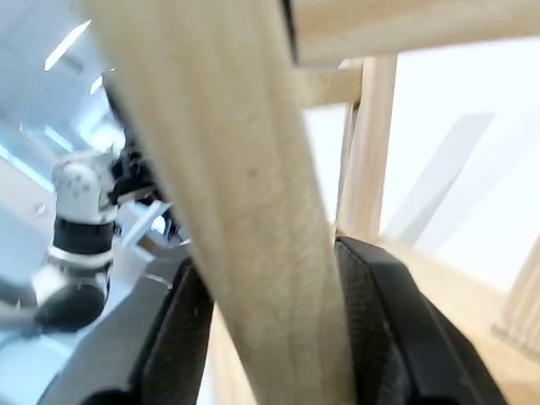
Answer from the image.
measured distance pixel [490, 171] to pixel [320, 261] (inches) = 8.8
farthest of pixel [275, 257] and pixel [490, 171] = pixel [490, 171]
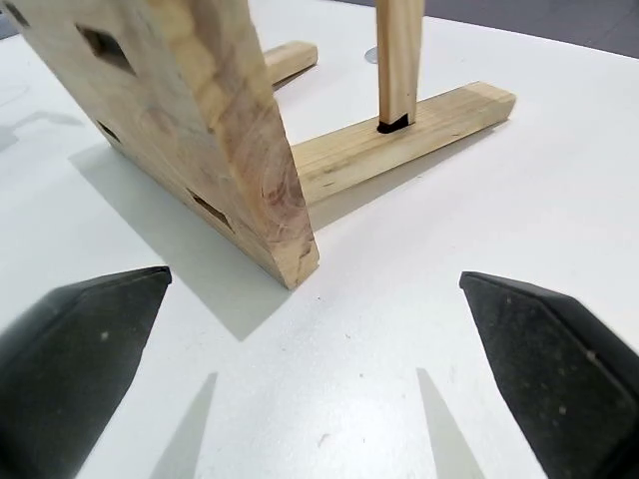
measured distance pixel [202, 48] to pixel [214, 411] (inches) = 5.0
farthest of pixel [326, 424] and pixel [116, 342] = pixel [326, 424]
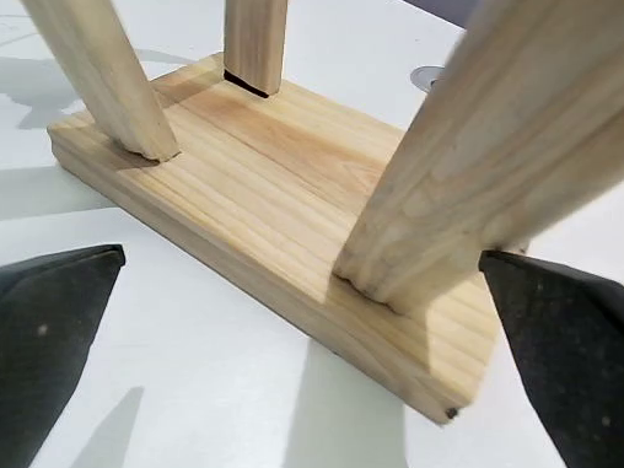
measured distance pixel [117, 134] to pixel [385, 407] (inches) = 6.8
farthest of pixel [209, 464] and pixel [235, 371] = pixel [235, 371]
